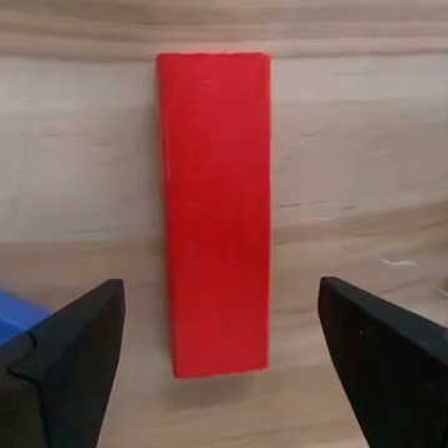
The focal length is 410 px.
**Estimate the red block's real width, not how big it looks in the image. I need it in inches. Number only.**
1.1

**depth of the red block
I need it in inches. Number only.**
4.1

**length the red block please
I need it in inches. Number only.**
3.5

